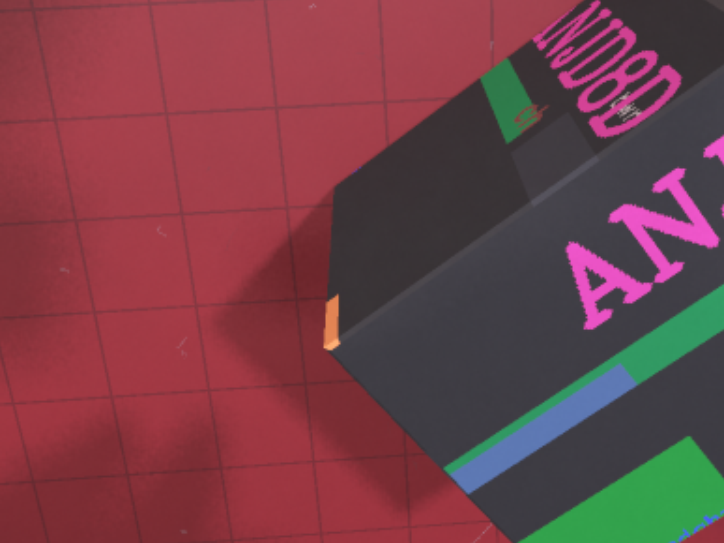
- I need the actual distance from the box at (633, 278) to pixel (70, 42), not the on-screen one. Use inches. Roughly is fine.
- about 5 in
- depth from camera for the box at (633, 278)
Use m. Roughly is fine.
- about 0.16 m
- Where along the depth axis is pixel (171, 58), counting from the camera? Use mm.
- about 224 mm
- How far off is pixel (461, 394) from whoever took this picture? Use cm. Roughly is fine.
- about 17 cm
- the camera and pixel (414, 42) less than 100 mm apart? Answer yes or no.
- no
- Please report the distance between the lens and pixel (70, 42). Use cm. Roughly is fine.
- about 22 cm
